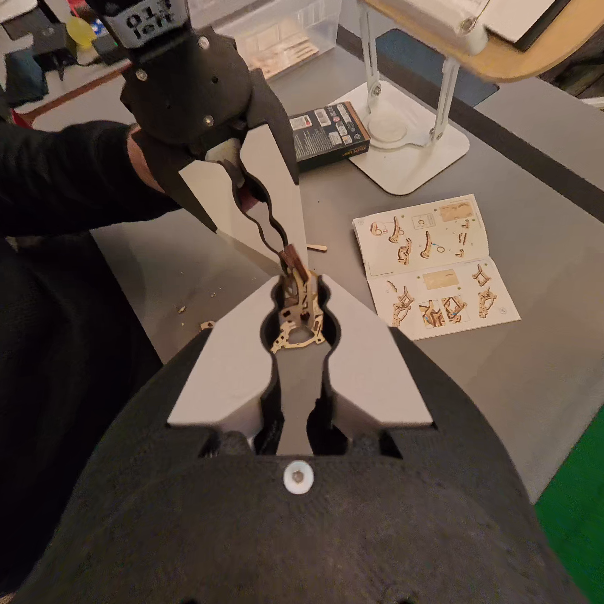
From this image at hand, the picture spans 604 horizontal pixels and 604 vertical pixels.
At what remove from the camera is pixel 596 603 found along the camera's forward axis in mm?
154

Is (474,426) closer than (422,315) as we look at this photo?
Yes

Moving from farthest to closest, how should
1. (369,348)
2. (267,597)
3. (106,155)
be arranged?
1. (106,155)
2. (369,348)
3. (267,597)

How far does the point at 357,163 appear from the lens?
39.7 centimetres

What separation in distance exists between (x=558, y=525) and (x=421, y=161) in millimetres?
440

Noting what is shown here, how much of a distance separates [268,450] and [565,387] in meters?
0.331

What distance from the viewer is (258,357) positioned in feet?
0.266

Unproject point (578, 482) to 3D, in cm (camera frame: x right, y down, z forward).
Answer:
(24.6, 16.0, 22.5)

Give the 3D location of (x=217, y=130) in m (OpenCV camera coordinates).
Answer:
(-0.052, -0.105, 0.155)

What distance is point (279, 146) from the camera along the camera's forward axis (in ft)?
0.521

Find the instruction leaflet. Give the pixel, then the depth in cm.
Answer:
[434,265], 33.1 cm

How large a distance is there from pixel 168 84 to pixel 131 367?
296 millimetres

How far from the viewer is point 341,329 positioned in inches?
3.70

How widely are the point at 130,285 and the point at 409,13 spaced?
44.3cm

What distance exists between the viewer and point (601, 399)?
27.1 centimetres

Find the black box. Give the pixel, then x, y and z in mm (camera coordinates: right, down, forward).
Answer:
(330, 137), at (43, -250, 385)

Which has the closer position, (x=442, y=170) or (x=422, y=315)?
(x=422, y=315)

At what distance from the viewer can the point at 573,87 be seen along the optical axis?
4.327ft

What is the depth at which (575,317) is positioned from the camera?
0.301 meters
